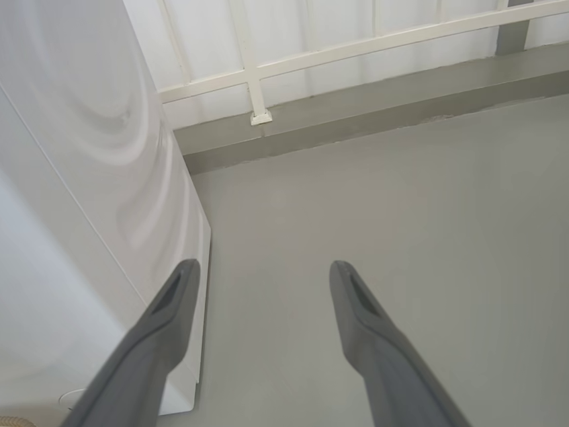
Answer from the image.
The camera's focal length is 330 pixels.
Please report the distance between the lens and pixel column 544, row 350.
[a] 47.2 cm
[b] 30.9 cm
a
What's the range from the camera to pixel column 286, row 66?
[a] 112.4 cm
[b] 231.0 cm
a
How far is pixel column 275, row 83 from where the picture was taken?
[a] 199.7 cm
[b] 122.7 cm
b
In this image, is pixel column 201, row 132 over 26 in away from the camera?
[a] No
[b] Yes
b
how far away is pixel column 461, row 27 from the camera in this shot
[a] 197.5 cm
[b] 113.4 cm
b
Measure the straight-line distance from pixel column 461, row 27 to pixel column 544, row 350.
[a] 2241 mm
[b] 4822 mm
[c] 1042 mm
c
